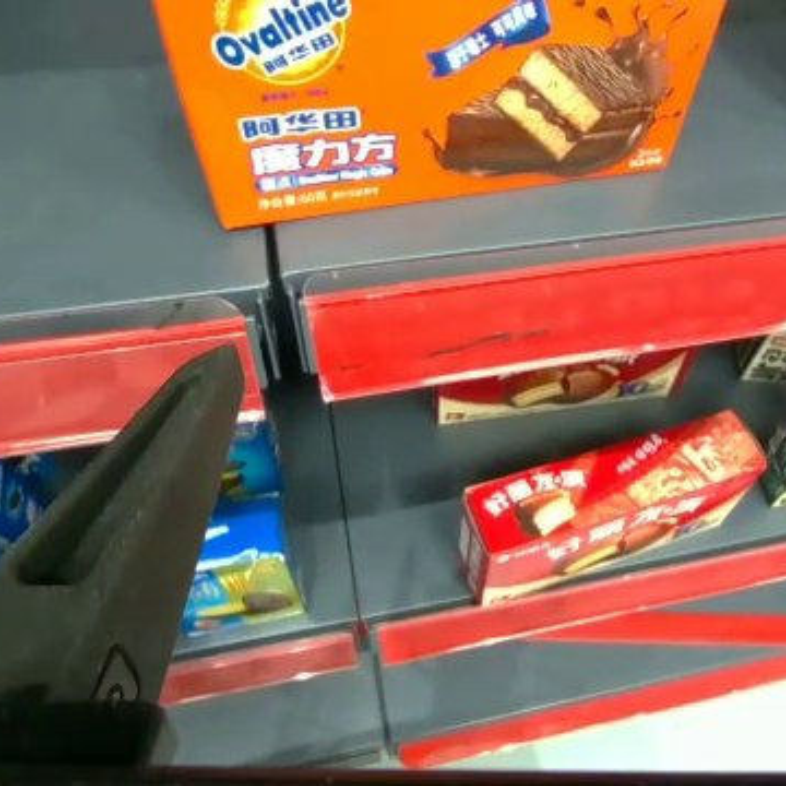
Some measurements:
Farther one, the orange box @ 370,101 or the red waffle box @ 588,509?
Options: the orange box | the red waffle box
the red waffle box
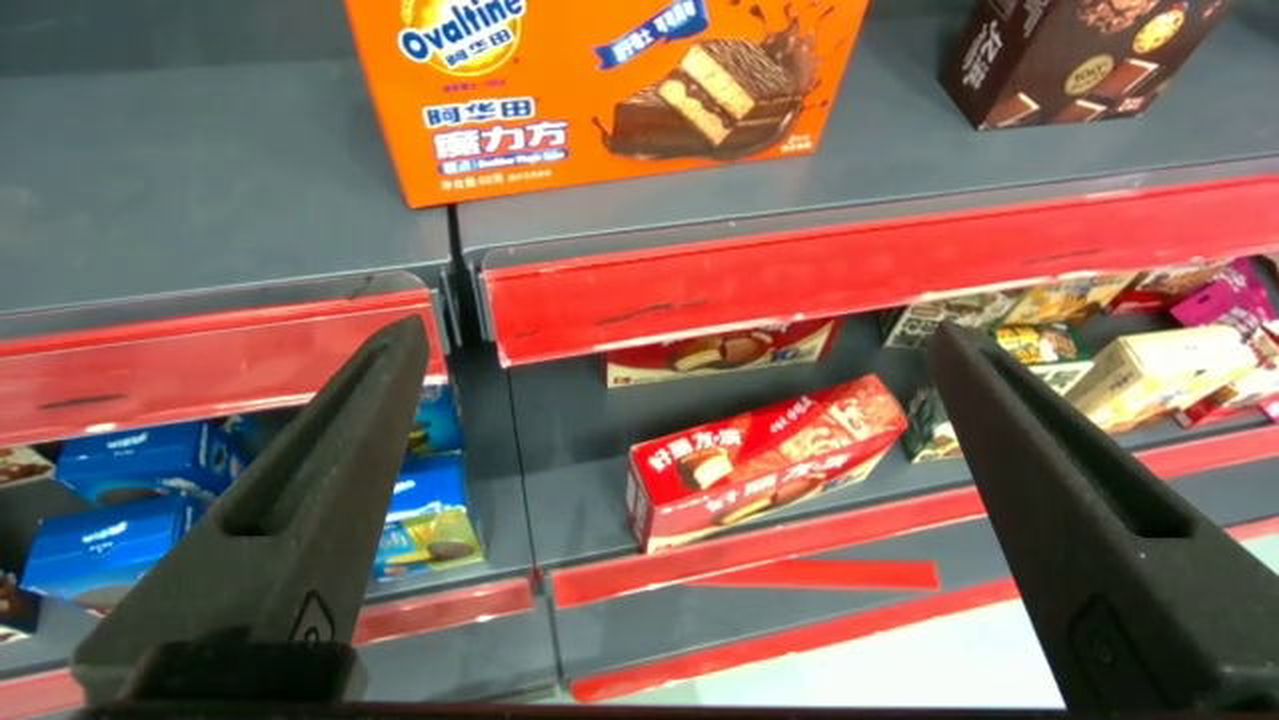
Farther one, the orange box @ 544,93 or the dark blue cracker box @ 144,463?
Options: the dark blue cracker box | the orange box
the dark blue cracker box
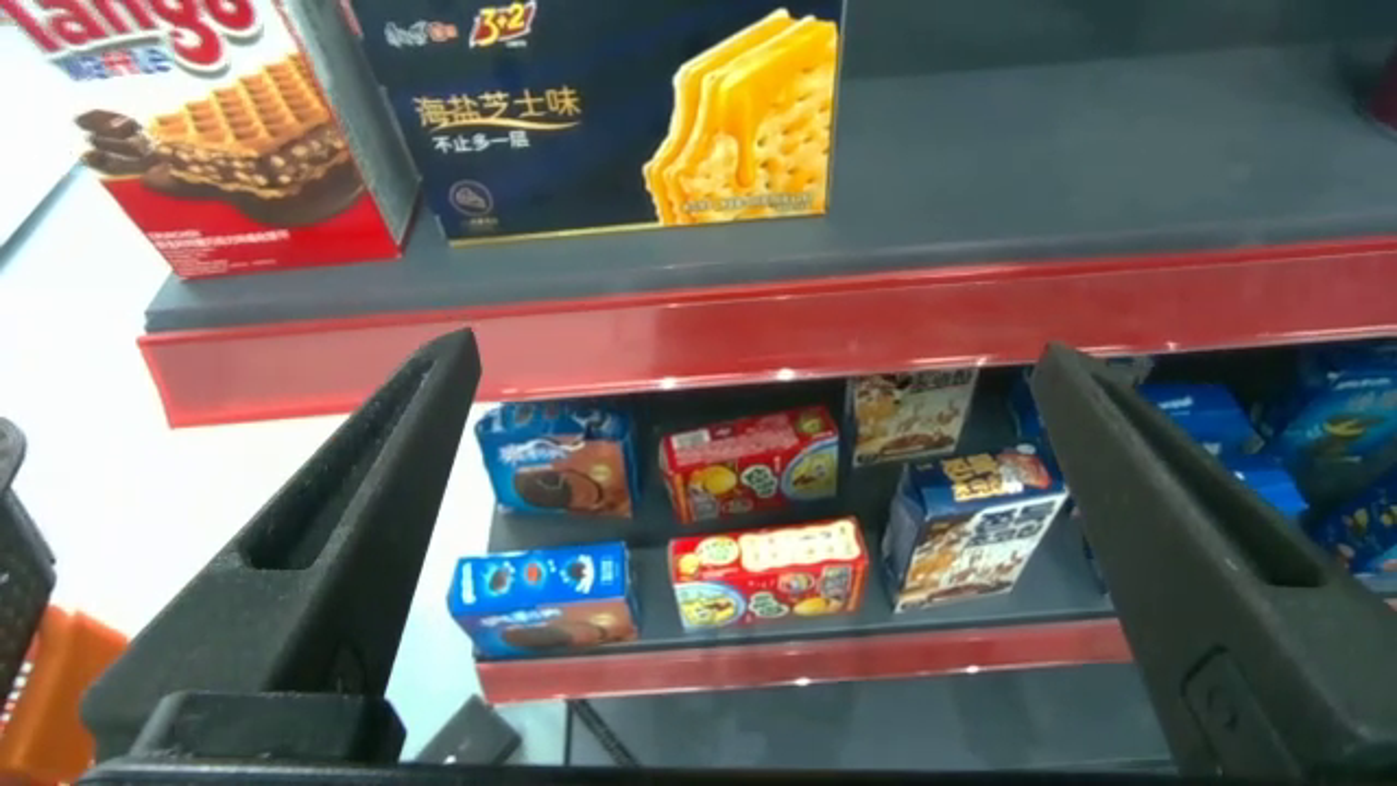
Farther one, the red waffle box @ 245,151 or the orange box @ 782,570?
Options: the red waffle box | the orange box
the orange box
